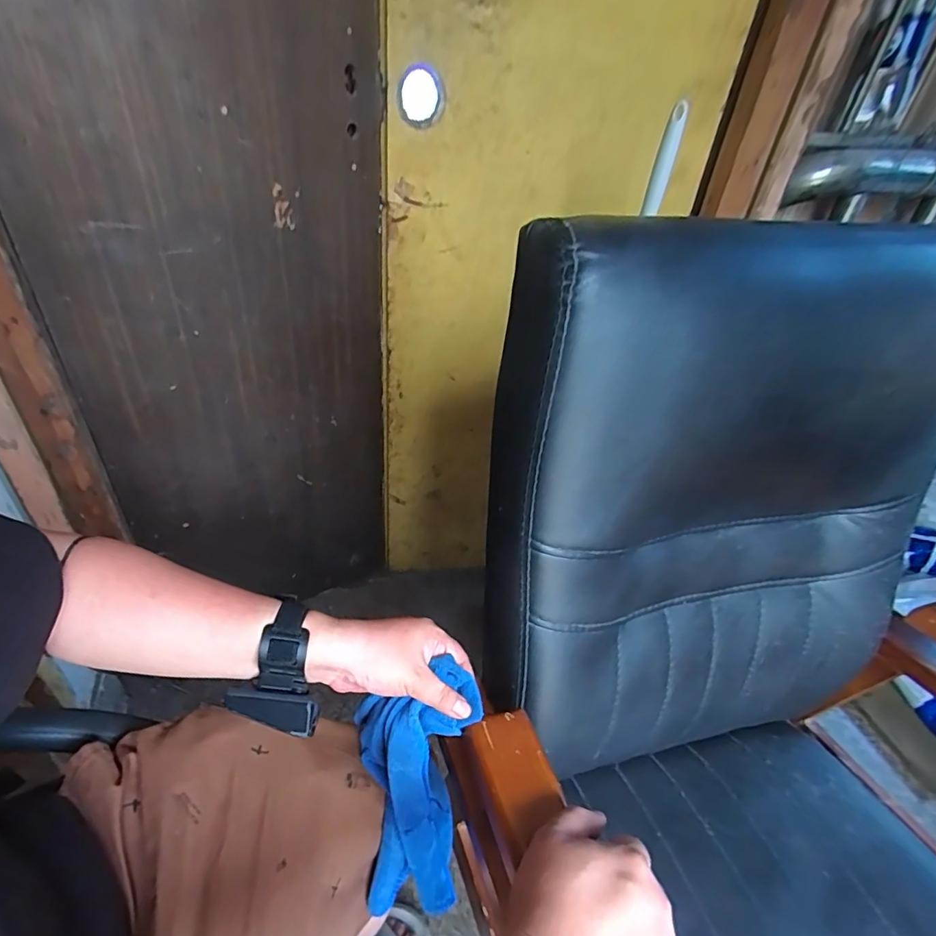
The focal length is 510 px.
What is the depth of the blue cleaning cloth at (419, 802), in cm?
48.3
